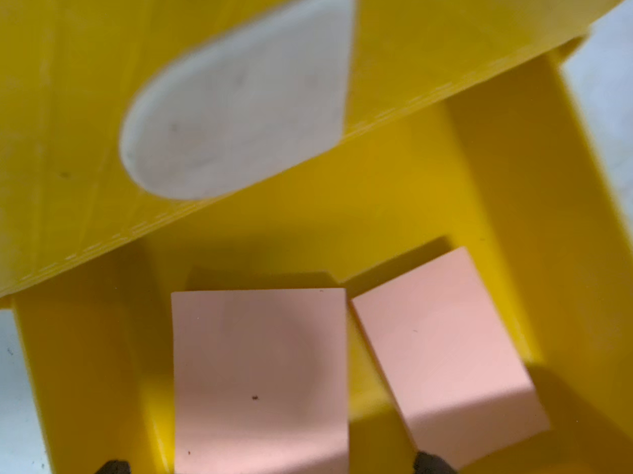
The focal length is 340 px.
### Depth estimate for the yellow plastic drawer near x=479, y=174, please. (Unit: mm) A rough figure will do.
147 mm.

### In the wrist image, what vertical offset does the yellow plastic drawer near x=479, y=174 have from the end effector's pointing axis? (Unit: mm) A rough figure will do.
Up by 56 mm.

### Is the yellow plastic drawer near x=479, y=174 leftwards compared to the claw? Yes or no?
No.

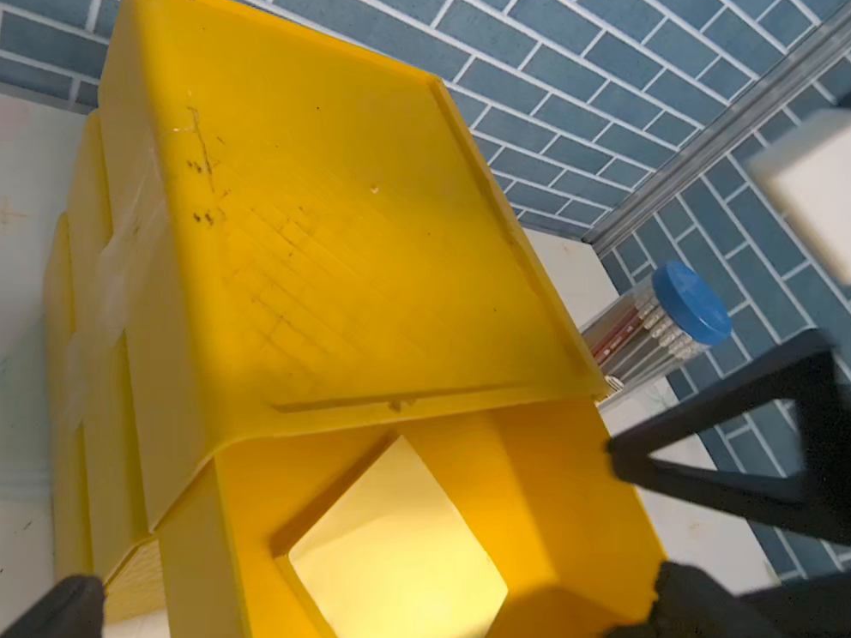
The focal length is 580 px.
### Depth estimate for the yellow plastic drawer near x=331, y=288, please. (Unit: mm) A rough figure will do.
204 mm.

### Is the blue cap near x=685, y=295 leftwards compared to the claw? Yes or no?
No.

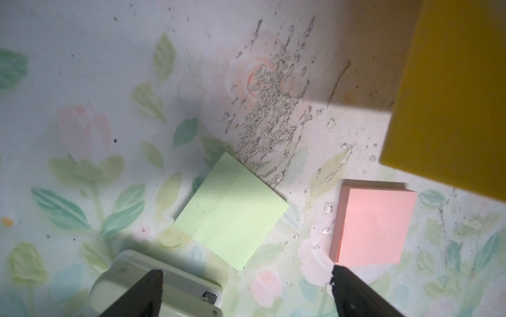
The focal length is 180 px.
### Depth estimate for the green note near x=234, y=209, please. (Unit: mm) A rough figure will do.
161 mm.

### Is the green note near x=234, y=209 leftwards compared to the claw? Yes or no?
Yes.

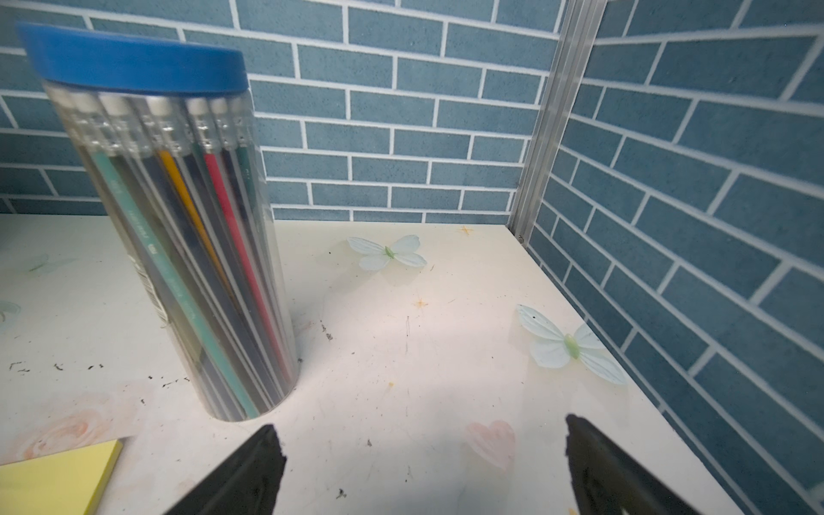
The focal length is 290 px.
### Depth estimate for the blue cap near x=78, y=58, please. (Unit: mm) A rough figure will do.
97 mm.

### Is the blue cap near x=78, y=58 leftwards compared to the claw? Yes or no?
Yes.

